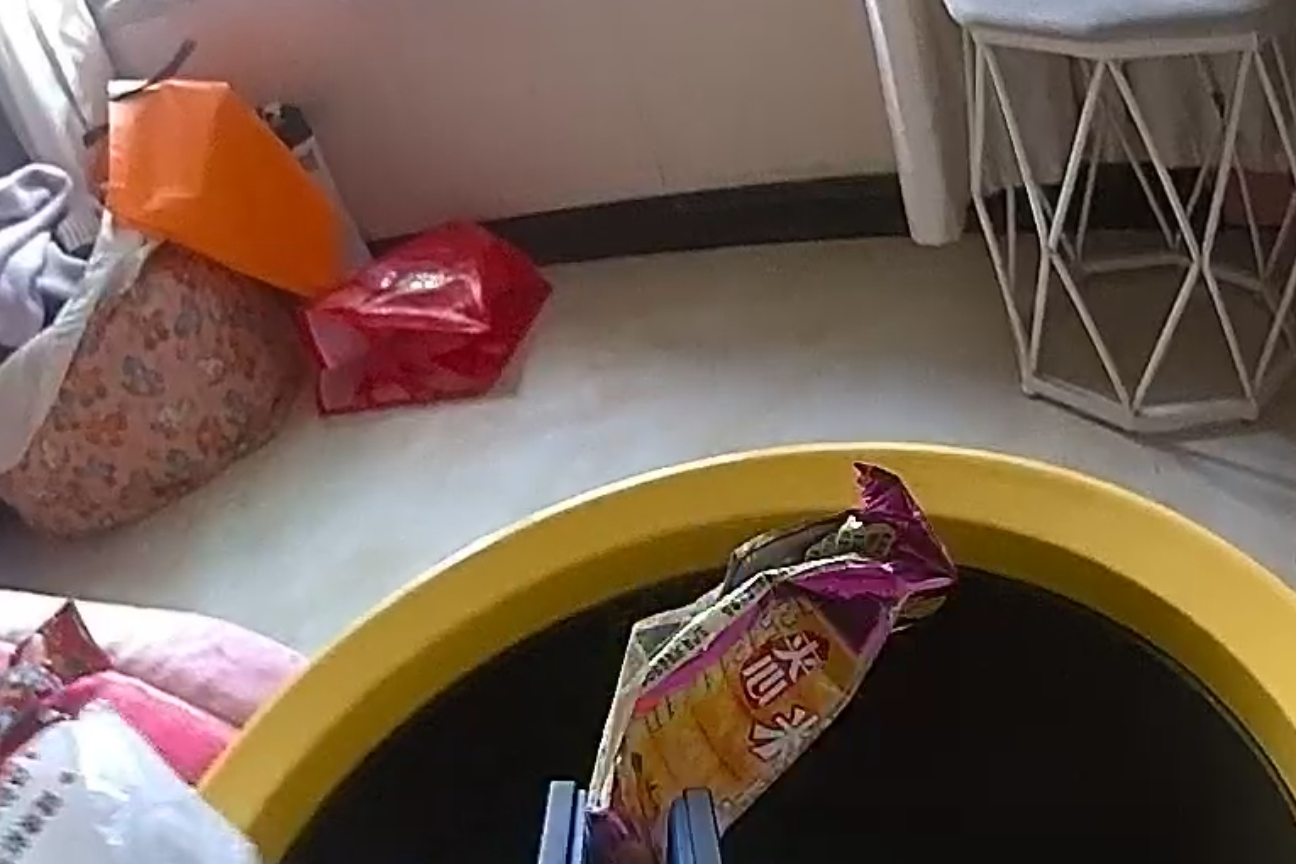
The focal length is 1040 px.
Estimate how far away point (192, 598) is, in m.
1.314
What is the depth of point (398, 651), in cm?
26.4
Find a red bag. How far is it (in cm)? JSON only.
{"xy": [417, 305], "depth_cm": 145.8}
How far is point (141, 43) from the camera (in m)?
1.565
